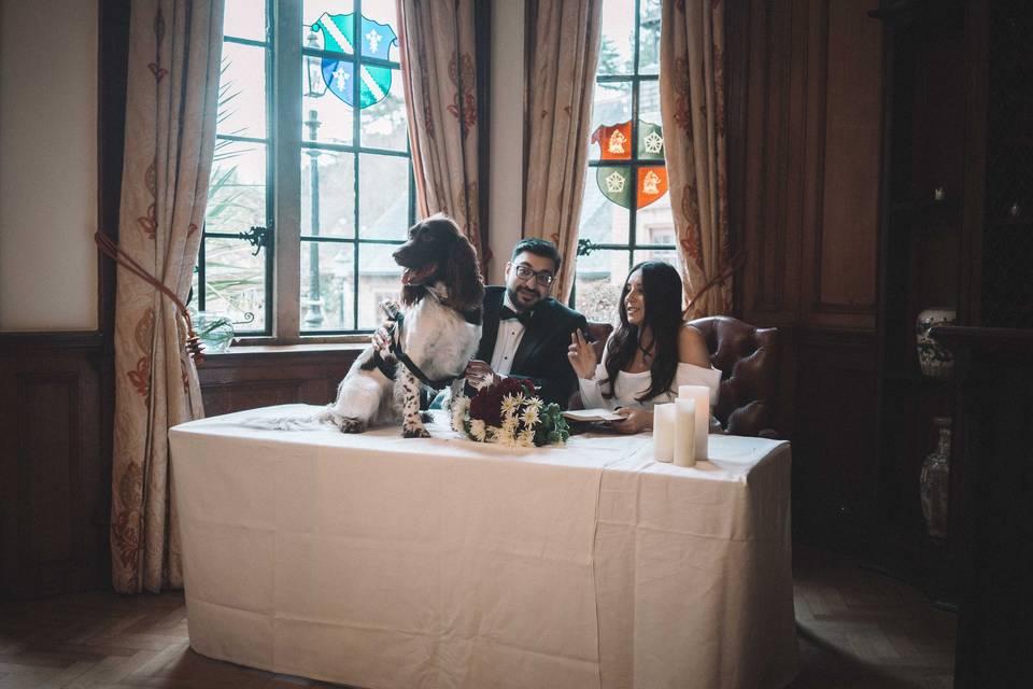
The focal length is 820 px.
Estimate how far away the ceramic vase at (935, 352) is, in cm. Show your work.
Opposite edges: (937, 308), (932, 378)
Actual size ≈ 27.8 cm
Size in the image = √((937 - 932)² + (378 - 308)²) = 70 px
Depth = focal length × actual size / size in the image = 820 × 27.8 / 70 = 325.7 cm
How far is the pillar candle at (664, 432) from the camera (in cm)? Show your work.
Opposite edges: (664, 402), (662, 462)
Actual size ≈ 14.9 cm
Size in the image = √((664 - 662)² + (462 - 402)²) = 60 px
Depth = focal length × actual size / size in the image = 820 × 14.9 / 60 = 203.6 cm
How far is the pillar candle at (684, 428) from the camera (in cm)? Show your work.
Opposite edges: (686, 398), (685, 467)
Actual size ≈ 16.6 cm
Size in the image = √((686 - 685)² + (467 - 398)²) = 69 px
Depth = focal length × actual size / size in the image = 820 × 16.6 / 69 = 197.3 cm
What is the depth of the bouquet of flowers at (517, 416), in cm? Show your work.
Opposite edges: (451, 419), (565, 419)
Actual size ≈ 31.2 cm
Size in the image = 565 - 451 = 114 px
Depth = focal length × actual size / size in the image = 820 × 31.2 / 114 = 224.4 cm
